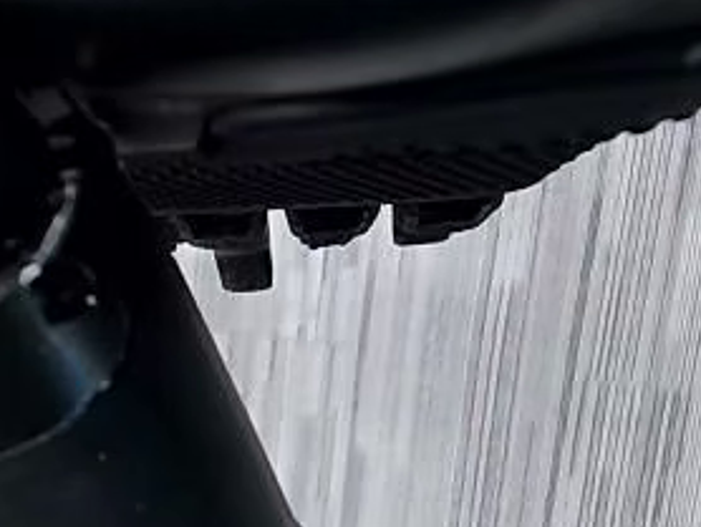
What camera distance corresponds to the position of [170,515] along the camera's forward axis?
0.062 meters

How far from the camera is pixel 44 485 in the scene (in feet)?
0.183

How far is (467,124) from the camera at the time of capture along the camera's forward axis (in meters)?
0.069

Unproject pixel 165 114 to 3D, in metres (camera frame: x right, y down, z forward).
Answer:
(-0.015, -0.012, 0.064)

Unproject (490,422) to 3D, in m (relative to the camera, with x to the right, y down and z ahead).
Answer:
(0.139, 0.162, 0.786)

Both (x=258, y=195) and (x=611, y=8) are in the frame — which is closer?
(x=611, y=8)

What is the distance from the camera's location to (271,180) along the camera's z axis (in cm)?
8.3

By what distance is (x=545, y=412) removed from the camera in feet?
2.447

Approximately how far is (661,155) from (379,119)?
0.691 metres

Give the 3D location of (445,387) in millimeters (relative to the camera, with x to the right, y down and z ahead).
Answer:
(99, 133, 832)

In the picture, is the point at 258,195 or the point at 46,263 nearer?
the point at 46,263

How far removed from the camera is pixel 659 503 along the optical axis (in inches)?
26.23

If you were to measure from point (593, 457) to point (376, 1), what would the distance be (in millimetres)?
715

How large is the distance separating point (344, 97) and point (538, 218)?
73.7cm

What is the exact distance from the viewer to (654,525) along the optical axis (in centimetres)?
66.5

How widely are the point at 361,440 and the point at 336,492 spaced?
0.273 feet

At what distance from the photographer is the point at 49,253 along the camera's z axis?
0.189 feet

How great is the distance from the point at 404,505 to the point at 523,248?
0.309 m

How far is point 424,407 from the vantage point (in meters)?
0.848

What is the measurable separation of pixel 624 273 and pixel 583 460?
0.553 ft
